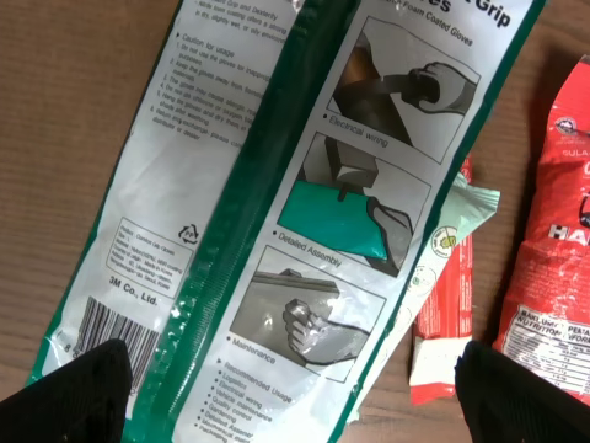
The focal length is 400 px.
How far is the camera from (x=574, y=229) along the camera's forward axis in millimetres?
167

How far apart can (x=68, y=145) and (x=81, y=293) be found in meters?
0.07

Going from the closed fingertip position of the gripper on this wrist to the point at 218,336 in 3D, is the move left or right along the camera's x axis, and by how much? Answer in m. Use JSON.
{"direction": "left", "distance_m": 0.028}

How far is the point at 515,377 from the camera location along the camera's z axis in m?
0.07

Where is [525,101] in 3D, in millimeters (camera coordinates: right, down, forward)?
(109, -57, 188)

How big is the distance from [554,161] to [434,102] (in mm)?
69

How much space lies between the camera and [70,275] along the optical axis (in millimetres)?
180

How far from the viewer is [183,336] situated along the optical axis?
0.16 m

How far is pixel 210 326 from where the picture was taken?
0.510ft

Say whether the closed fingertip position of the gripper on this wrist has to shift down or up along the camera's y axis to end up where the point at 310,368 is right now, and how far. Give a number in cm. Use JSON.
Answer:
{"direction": "down", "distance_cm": 2.2}

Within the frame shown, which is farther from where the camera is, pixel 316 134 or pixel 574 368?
pixel 574 368

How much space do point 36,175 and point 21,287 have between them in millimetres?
52

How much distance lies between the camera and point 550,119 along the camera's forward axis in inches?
6.80

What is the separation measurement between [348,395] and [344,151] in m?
0.09

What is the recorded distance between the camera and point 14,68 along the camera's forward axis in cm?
16.9

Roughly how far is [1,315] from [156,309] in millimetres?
84

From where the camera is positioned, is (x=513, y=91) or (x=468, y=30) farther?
(x=513, y=91)

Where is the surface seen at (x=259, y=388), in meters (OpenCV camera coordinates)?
(-0.014, 0.065, 0.154)

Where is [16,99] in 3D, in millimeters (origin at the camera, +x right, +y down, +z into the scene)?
(-121, -53, 170)

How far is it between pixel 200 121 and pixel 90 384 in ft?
0.34

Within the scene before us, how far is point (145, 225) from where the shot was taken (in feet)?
0.52

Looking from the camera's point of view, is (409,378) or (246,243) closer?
(246,243)

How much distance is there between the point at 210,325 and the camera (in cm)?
15.5

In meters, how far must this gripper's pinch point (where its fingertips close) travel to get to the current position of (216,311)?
0.07

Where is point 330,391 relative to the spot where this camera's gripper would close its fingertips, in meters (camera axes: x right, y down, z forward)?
(0.016, 0.032, 0.059)
